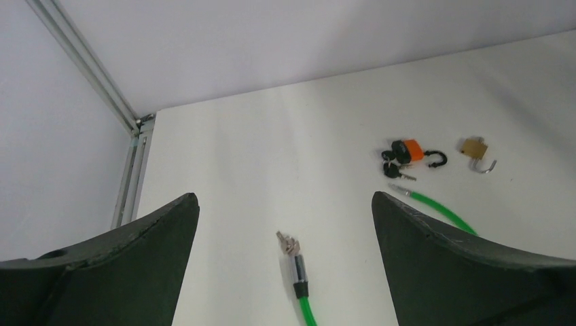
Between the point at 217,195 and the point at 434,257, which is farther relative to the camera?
the point at 217,195

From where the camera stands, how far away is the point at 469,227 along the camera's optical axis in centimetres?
42.9

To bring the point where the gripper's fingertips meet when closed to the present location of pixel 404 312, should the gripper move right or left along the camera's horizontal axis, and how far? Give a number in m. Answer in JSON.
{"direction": "right", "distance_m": 0.045}

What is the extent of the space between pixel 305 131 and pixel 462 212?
31.3 cm

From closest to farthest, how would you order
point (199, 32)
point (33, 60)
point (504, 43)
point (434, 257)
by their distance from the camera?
point (434, 257)
point (33, 60)
point (199, 32)
point (504, 43)

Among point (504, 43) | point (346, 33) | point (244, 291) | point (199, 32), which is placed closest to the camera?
point (244, 291)

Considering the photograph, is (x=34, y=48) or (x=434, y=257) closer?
(x=434, y=257)

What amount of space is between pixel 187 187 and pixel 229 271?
0.188 m

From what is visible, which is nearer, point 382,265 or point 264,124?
point 382,265

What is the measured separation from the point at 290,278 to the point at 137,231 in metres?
0.362

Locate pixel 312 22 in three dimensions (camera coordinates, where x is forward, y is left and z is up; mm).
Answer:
(597, -45, 291)

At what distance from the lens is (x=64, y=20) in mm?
511

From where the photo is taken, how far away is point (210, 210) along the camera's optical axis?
0.507 metres

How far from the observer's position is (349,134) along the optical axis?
1.903ft

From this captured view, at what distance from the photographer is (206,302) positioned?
41.4cm

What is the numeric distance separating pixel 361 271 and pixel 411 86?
433 millimetres

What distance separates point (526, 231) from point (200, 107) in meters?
0.655

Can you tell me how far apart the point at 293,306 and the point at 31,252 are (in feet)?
1.170

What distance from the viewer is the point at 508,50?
2.258ft

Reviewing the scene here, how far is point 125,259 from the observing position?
81mm

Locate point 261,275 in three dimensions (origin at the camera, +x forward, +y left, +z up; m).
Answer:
(0.428, 0.042, -0.164)

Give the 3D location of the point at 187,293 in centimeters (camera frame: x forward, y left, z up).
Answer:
(42.5, 15.1, -18.9)

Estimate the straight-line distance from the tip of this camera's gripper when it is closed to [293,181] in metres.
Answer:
0.375

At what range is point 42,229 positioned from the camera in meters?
0.407

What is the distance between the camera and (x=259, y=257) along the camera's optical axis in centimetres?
44.5

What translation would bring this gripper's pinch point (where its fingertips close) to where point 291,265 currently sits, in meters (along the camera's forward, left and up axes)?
(0.279, -0.004, -0.132)

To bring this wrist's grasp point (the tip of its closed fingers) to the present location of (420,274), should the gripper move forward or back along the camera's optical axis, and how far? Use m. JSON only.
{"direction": "back", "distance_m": 0.054}
